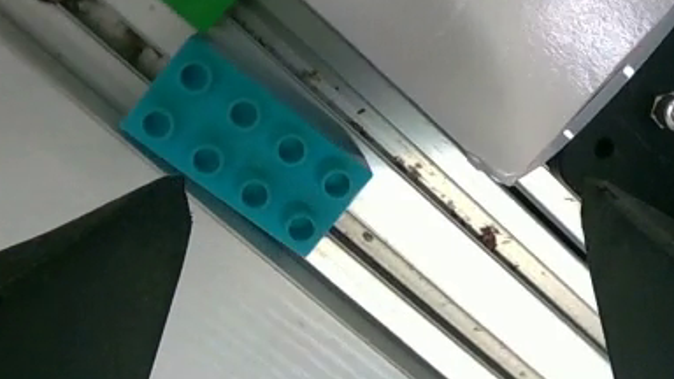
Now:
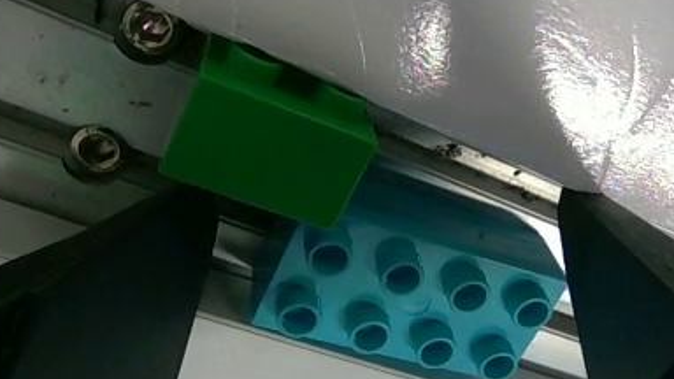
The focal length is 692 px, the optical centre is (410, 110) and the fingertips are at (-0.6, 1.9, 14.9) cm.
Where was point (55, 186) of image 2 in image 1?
out of view
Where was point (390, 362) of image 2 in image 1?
[210, 198]
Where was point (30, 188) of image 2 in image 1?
out of view
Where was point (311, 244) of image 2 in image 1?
[185, 60]
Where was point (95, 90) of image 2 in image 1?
out of view
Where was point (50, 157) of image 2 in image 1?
out of view
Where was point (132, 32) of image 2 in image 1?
out of view
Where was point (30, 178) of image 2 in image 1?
out of view
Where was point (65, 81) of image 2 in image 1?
out of view
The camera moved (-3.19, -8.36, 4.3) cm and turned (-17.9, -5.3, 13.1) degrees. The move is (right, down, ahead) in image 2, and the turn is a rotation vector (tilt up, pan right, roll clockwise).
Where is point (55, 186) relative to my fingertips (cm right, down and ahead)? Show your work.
In image 1: out of view, so can't triangulate
Estimated depth ≈ 14.3 cm
Right of the camera = (x − centre x) × depth ÷ focal length = (55 − 410) × 14.3 ÷ 692 = -7.3 cm
Down from the camera = (y − centre y) × depth ÷ focal length = (186 − 110) × 14.3 ÷ 692 = 1.6 cm
Offset = (right, down, depth) − fingertips = (-7.3, 1.6, 14.3) − (-0.6, 1.9, 14.9) = (-6.7, -0.3, -0.6) cm
Would the fingertips close on that exact spot? no
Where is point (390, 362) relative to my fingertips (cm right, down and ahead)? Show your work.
In image 1: (210, 198)
Lens distortion: small
Corrected for the turn = (210, 198) rotated by (17.9, 5.3, -13.1) degrees = (278, 17)
Parallax in y = 17 − 362 = -345 px
Pixels from centre = 17 − 110 = -93 px
Depth = (focal length × move down − pixels from centre × move ahead) ÷ parallax = (692 × (-8.36) − (-93) × 4.3) ÷ (-345) = (-5785.12 − (-399.9)) ÷ (-345) = -5385.22 ÷ (-345) = 15.6 cm
Right of the camera = (x − centre x) × depth ÷ focal length = (390 − 410) × 15.6 ÷ 692 = -0.5 cm
Down from the camera = (y − centre y) × depth ÷ focal length = (362 − 110) × 15.6 ÷ 692 = 5.7 cm
Offset = (right, down, depth) − fingertips = (-0.5, 5.7, 15.6) − (-0.6, 1.9, 14.9) = (0.1, 3.8, 0.7) cm
Would the fingertips close on that exact spot? no
